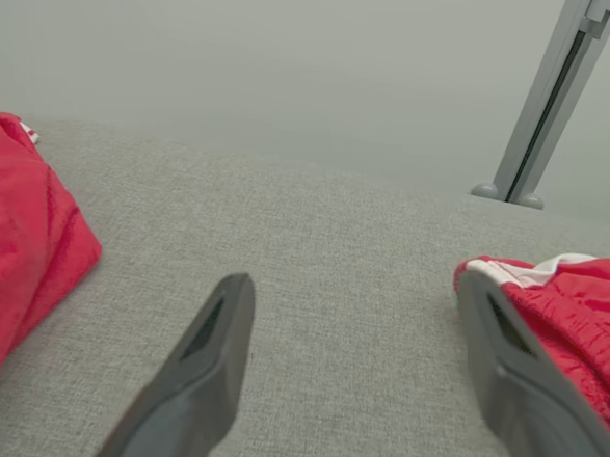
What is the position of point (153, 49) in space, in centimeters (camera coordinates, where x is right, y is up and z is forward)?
(-19.8, 23.6, 71.2)

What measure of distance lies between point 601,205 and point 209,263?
26.22 inches

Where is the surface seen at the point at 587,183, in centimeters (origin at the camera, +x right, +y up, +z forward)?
(41.4, 6.7, 70.8)

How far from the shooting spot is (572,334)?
19.0cm

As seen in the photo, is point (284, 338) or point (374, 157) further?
point (374, 157)

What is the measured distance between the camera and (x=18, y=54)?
2.447 ft

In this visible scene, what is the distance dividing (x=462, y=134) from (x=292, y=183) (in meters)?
0.406

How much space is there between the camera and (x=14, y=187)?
234 millimetres

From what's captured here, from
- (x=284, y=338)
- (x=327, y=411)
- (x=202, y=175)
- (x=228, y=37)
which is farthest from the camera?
(x=228, y=37)

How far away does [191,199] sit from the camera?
333 millimetres

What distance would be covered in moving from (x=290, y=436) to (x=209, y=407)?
0.128 metres

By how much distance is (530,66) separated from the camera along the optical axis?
641 millimetres

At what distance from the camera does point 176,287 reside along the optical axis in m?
0.258

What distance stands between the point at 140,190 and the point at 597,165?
0.633 meters

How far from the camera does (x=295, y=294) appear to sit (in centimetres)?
26.3

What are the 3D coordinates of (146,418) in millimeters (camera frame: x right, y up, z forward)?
(-21, -26, 71)

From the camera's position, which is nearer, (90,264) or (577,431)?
(577,431)

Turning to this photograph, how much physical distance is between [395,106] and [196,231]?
0.470 metres

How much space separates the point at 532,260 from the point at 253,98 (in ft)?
1.637

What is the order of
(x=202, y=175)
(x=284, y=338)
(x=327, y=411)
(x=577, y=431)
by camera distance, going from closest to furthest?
(x=577, y=431)
(x=327, y=411)
(x=284, y=338)
(x=202, y=175)

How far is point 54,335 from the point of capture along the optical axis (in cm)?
22.4

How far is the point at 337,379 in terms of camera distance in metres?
0.218
